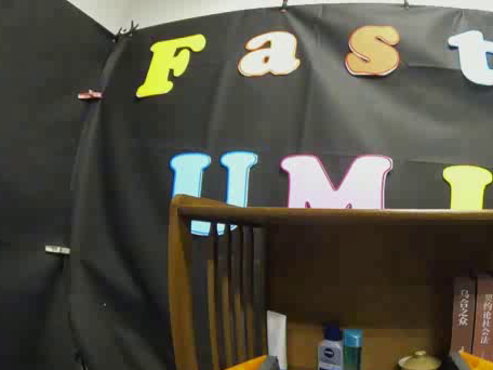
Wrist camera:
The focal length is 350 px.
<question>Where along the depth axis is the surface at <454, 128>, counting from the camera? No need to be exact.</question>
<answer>about 43 inches</answer>
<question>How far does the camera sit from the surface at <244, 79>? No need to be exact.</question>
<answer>about 53 inches</answer>
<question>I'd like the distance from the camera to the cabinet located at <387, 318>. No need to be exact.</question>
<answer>about 25 inches</answer>
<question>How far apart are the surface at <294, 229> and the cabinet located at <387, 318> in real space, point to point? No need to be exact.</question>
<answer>about 12 inches</answer>
